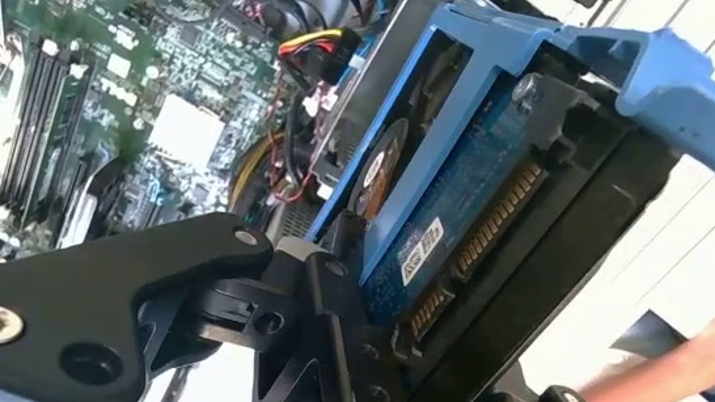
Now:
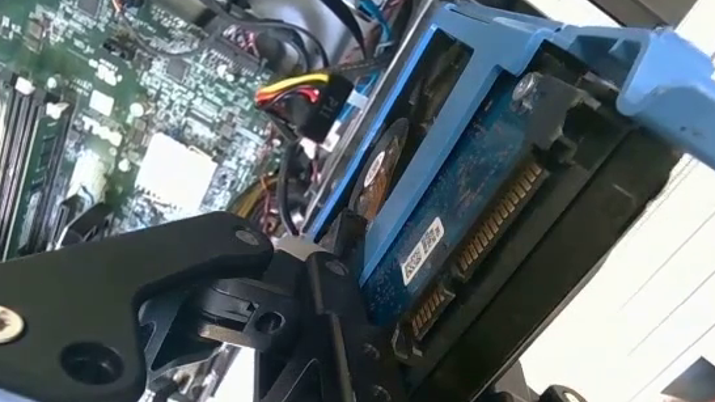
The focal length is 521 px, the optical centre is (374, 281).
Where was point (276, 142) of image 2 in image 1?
[279, 103]
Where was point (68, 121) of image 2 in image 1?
[88, 81]
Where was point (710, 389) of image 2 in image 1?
[661, 342]
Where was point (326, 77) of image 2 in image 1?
[339, 32]
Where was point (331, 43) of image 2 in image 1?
[330, 12]
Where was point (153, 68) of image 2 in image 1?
[168, 34]
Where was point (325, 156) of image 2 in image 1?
[325, 114]
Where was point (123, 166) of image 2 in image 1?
[137, 125]
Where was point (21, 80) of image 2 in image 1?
[48, 42]
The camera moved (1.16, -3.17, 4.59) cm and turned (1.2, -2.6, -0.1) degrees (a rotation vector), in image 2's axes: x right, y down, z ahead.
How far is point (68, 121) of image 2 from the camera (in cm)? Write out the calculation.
Match in image 1: (88, 81)
Lens distortion: small
With the camera's turn undone = (88, 81) rotated by (-1.2, 2.6, 0.1) degrees = (120, 97)
Disparity in x = 120 − 68 = 52 px
Pixels from centre = 120 − 374 = -254 px
Depth = (focal length × move right − pixels from centre × move ahead) ÷ disparity = (521 × 1.16 − (-254) × 4.59) ÷ 52 = (604.36 − (-1165.86)) ÷ 52 = 1770.22 ÷ 52 = 34.0 cm
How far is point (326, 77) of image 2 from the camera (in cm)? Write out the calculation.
Match in image 1: (339, 32)
Lens distortion: small
With the camera's turn undone = (339, 32) rotated by (-1.2, 2.6, 0.1) degrees = (363, 46)
Disparity in x = 363 − 326 = 37 px
Pixels from centre = 363 − 374 = -11 px
Depth = (focal length × move right − pixels from centre × move ahead) ÷ disparity = (521 × 1.16 − (-11) × 4.59) ÷ 37 = (604.36 − (-50.49)) ÷ 37 = 654.85 ÷ 37 = 17.7 cm
